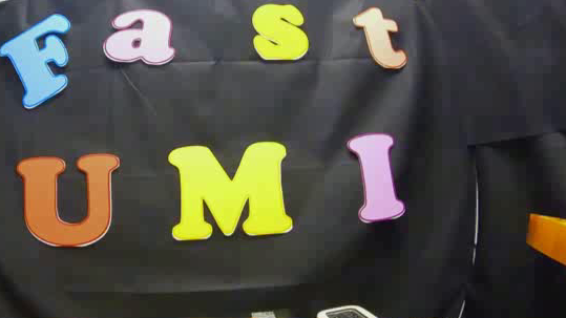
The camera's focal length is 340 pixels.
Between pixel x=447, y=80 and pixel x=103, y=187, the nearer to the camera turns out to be pixel x=103, y=187.
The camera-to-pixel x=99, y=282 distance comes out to 75.7 cm.
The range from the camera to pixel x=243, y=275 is 88.4 cm.
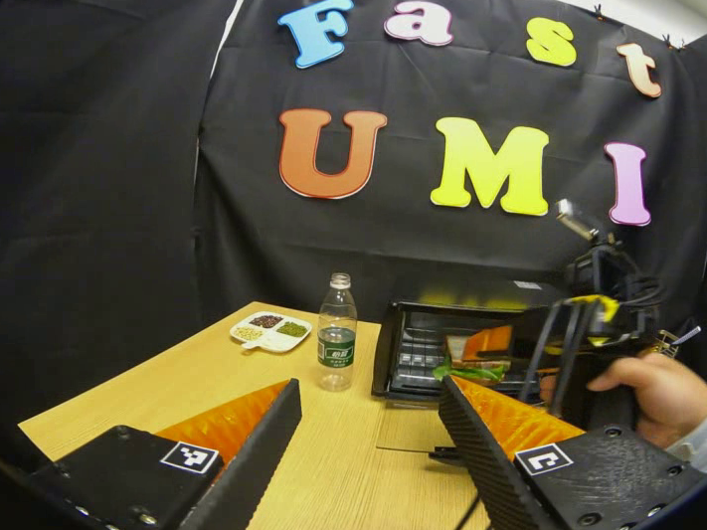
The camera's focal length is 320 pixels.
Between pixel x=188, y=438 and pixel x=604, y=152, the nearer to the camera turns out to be pixel x=188, y=438.
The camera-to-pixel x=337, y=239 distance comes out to 85.4 cm.
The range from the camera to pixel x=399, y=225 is 83.2 cm.
